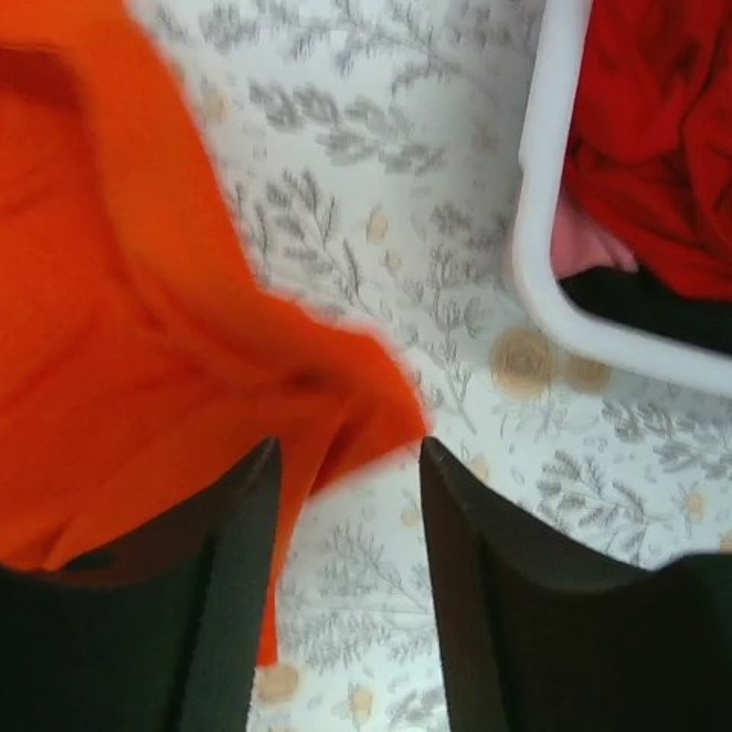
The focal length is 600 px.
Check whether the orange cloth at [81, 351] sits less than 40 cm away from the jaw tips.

yes

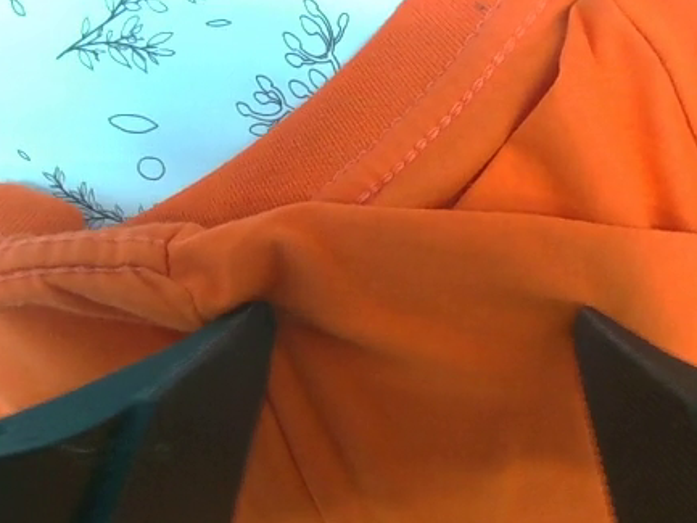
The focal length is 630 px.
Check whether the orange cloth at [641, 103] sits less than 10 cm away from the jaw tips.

yes

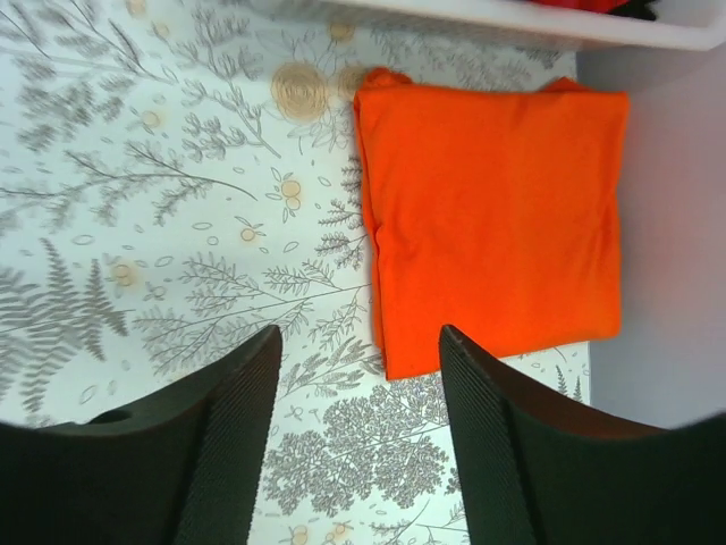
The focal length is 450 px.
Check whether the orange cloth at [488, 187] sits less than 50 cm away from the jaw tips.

yes

